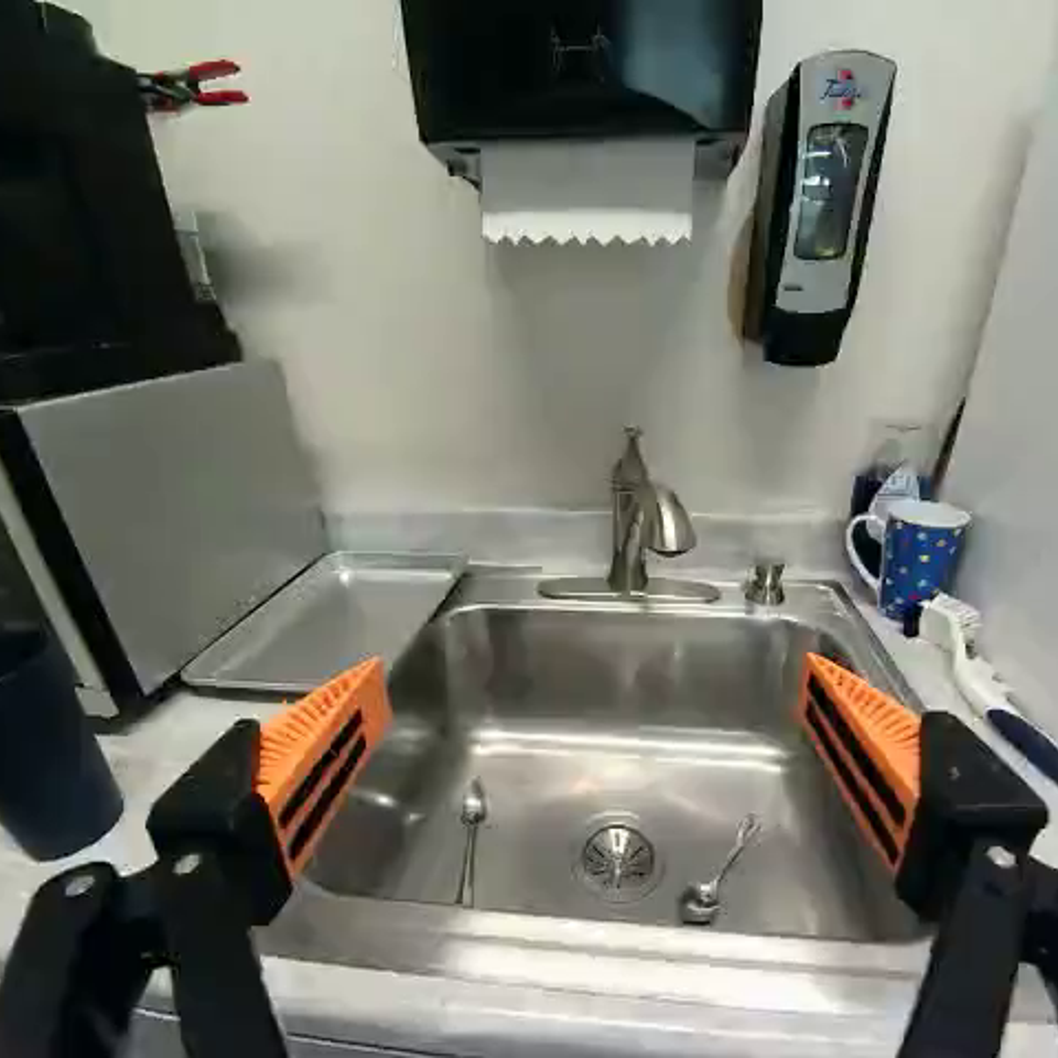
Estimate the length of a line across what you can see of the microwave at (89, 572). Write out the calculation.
True span ≈ 29.7 cm
Endpoints: (67, 398), (108, 715)
Apparent span = √((108 - 67)² + (715 - 398)²) = 320 px
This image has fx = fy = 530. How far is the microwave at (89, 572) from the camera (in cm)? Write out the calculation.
Depth = focal length × true span / apparent span = 530 × 29.7 / 320 = 49.2 cm
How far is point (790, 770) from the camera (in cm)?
70.8
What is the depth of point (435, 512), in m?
0.837
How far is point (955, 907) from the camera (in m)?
0.095
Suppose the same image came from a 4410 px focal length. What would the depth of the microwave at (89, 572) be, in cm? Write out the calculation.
Depth = focal length × true span / apparent span = 4410 × 29.7 / 320 = 409.3 cm
